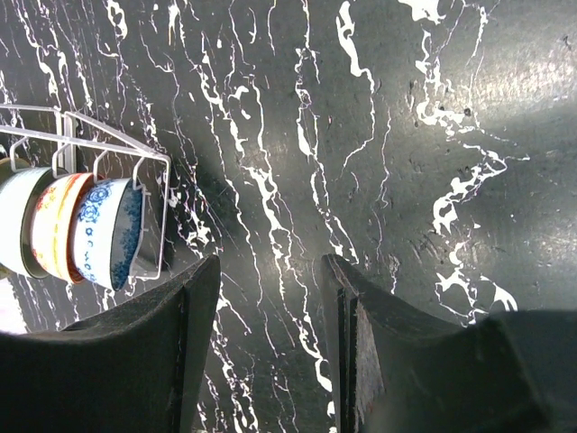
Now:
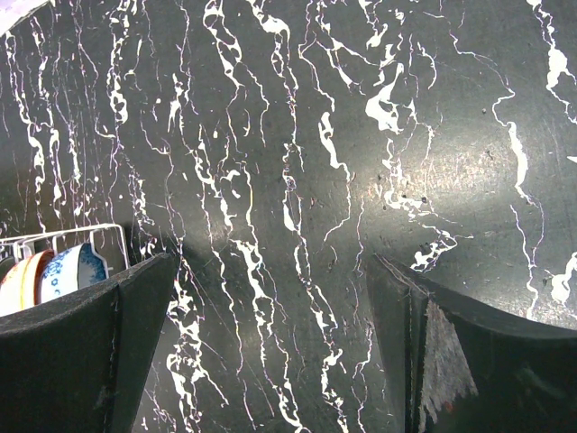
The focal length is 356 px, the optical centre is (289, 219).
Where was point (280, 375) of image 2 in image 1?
[300, 309]
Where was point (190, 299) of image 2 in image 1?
[208, 230]
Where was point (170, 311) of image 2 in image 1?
[190, 242]
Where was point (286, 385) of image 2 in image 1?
[305, 319]
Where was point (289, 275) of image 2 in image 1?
[306, 205]
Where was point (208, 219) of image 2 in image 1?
[219, 145]
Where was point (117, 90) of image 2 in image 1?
[113, 0]
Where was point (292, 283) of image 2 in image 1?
[309, 214]
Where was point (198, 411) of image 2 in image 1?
[224, 337]
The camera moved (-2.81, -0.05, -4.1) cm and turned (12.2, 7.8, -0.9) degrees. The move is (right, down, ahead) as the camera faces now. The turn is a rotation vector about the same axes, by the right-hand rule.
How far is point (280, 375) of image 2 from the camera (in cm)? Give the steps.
Match in image 1: (300, 309)
Lens distortion: small
With the camera's turn undone = (300, 309) rotated by (-12.2, -7.8, 0.9) degrees = (248, 396)
Parallax in x = 248 - 280 = -32 px
Pixels from centre = 248 - 289 = -41 px
Depth = (focal length * move right - pixels from centre * move ahead) / parallax = (356 * (-2.81) - (-41) * (-4.1)) / (-32) = (-1000.36 - 168.1) / (-32) = -1168.46 / (-32) = 36.5 cm
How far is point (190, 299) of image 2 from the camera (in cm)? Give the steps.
Match in image 1: (208, 230)
Lens distortion: small
With the camera's turn undone = (208, 230) rotated by (-12.2, -7.8, 0.9) degrees = (151, 308)
Parallax in x = 151 - 190 = -39 px
Pixels from centre = 151 - 289 = -138 px
Depth = (focal length * move right - pixels from centre * move ahead) / parallax = (356 * (-2.81) - (-138) * (-4.1)) / (-39) = (-1000.36 - 565.8) / (-39) = -1566.16 / (-39) = 40.2 cm
